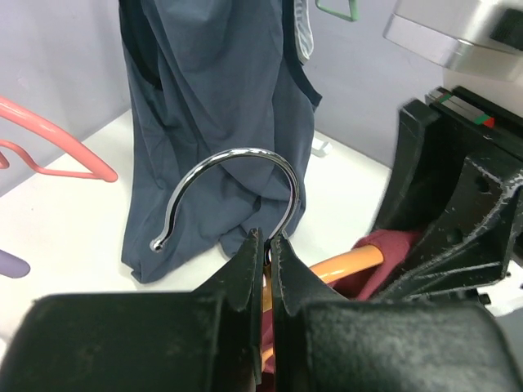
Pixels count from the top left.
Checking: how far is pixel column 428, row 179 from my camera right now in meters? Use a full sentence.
The distance between the lens and pixel column 428, row 179 is 0.174 meters.
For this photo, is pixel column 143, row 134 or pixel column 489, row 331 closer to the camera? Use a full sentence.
Comparing pixel column 143, row 134 with pixel column 489, row 331, the nearer to the camera is pixel column 489, row 331.
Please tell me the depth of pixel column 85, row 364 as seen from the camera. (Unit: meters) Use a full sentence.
Pixel column 85, row 364 appears at a camera distance of 0.030 meters.
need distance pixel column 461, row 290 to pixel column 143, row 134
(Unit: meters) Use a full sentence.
The straight-line distance between pixel column 461, row 290 and pixel column 143, row 134 is 0.499 meters.
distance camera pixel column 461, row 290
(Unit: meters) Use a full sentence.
From where the picture was taken, pixel column 461, row 290 is about 0.192 meters away.
